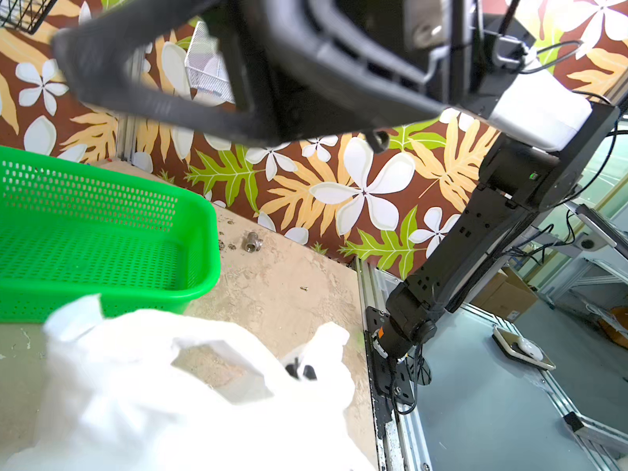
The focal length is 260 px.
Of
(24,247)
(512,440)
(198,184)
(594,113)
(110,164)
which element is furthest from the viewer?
(198,184)

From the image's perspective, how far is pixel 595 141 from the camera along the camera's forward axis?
0.283 meters

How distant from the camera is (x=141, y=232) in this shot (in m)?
0.495

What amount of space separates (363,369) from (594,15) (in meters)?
0.774

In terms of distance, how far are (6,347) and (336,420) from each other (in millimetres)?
387

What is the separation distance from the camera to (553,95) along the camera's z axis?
238 mm

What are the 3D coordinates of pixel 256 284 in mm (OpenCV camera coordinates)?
(-119, 93, 538)

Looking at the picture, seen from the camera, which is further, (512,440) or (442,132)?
(442,132)

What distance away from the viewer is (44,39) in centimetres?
43.6

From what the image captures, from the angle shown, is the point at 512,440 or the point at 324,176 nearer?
the point at 512,440

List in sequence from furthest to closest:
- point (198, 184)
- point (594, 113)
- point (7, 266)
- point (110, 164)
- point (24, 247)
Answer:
1. point (198, 184)
2. point (110, 164)
3. point (24, 247)
4. point (7, 266)
5. point (594, 113)

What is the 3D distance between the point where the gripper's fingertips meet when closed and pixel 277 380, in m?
0.015

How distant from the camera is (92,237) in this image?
17.17 inches

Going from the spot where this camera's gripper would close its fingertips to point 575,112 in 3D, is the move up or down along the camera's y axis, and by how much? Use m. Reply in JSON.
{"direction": "up", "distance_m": 0.160}

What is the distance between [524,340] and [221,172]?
959 mm

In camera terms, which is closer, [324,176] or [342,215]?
[324,176]

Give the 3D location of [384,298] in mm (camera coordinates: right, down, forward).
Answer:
(185, 154, 711)

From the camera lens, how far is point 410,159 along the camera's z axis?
2.225ft

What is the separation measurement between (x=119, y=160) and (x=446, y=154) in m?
0.856

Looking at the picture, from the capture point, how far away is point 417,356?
0.509 metres

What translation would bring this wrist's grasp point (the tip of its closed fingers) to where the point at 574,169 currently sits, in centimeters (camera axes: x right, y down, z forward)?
(29.1, -11.7, 20.9)

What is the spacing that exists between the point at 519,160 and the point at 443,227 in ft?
1.393

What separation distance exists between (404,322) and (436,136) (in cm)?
42.8

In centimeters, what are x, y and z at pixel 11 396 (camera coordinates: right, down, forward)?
(-30.4, 15.2, 25.3)

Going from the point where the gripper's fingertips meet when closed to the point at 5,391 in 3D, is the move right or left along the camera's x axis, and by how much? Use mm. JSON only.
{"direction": "left", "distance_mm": 308}

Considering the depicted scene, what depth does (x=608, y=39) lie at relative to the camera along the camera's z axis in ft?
1.789

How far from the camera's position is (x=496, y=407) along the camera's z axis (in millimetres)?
565
